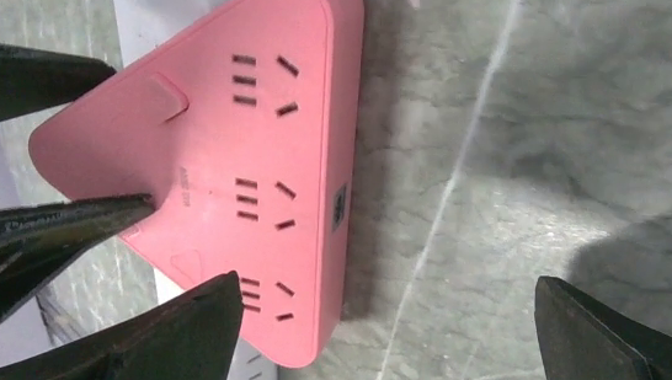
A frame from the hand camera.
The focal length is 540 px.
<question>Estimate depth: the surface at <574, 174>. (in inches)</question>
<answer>5.4in.</answer>
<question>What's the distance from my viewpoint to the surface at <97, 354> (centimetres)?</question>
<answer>9.3cm.</answer>
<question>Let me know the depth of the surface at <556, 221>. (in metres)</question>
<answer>0.144m.</answer>
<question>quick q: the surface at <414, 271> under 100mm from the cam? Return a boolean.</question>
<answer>False</answer>
